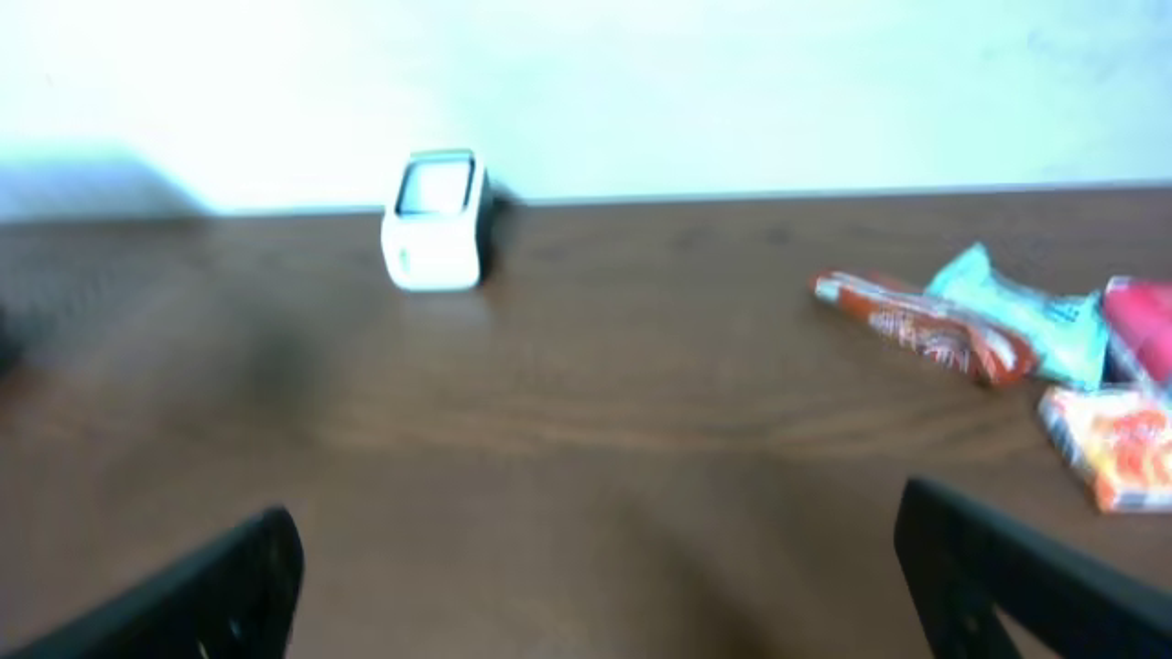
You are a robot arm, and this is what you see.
If this photo were flipped left to right, which half would the red wrapper appear in, left or right?
left

Gust hitting the red wrapper on its centre-facing side: would it move right or left in the photo?
right

